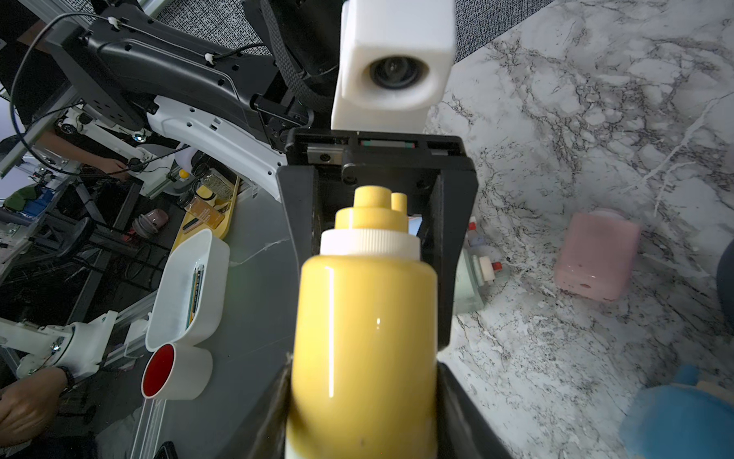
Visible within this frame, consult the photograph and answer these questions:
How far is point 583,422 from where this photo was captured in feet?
0.886

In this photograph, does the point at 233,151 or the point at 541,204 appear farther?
the point at 541,204

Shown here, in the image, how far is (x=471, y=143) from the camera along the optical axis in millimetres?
484

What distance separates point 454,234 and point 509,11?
0.705 m

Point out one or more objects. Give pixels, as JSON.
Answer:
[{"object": "blue sharpener", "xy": [693, 424]}]

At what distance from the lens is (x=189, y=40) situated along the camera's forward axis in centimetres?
25.2

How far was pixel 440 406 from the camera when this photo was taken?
0.089 meters

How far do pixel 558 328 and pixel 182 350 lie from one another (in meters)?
0.596

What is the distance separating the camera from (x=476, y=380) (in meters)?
0.326

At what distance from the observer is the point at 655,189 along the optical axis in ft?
1.077

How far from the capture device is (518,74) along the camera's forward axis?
1.657 ft

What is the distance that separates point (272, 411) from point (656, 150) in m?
0.493

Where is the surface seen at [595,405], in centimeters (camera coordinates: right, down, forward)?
(22.3, 16.1, 27.1)

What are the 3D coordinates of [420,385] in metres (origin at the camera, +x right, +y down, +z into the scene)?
(0.016, 0.043, 0.082)

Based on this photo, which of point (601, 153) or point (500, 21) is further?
point (500, 21)

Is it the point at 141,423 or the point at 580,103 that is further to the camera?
the point at 141,423

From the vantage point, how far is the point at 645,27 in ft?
1.397

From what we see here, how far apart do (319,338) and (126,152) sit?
4.434 feet
